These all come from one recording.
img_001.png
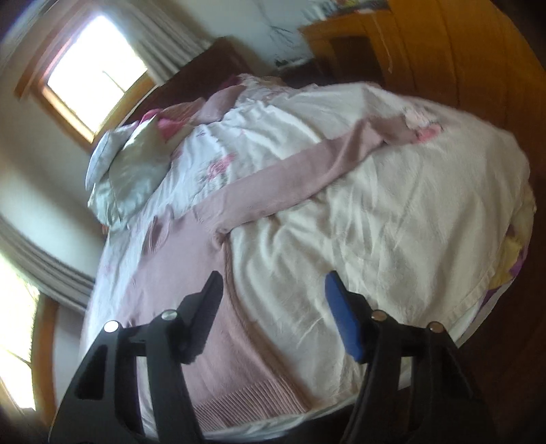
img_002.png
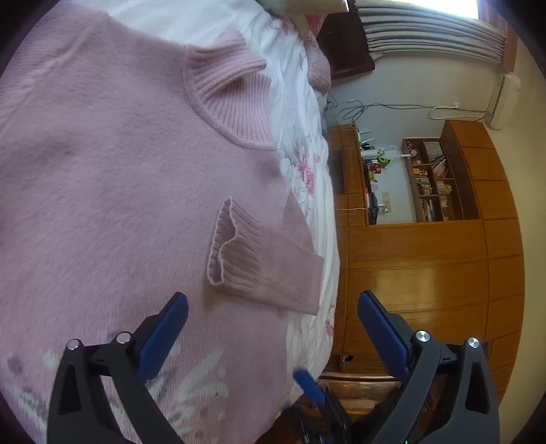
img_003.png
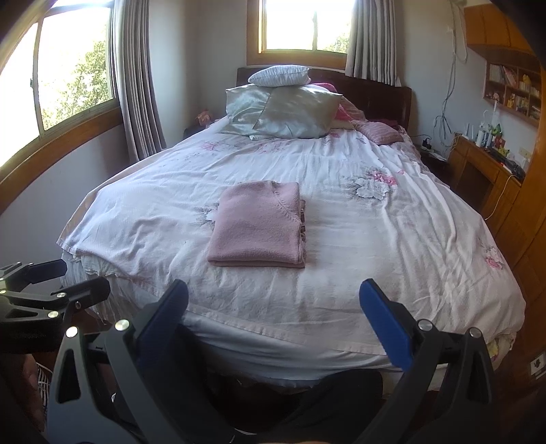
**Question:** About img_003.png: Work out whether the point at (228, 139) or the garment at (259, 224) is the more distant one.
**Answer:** point at (228, 139)

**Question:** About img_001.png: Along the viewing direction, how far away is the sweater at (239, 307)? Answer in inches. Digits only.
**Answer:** 12.5

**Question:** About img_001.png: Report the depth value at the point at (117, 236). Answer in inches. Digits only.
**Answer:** 39.7

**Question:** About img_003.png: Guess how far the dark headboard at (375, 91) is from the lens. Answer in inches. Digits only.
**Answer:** 61.3

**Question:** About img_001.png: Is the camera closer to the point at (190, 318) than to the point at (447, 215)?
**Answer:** yes

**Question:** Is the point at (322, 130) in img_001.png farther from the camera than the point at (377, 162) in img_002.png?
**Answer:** no

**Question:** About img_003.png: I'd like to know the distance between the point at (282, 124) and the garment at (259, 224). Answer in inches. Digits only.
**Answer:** 33.9

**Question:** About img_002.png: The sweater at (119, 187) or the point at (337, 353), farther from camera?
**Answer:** point at (337, 353)

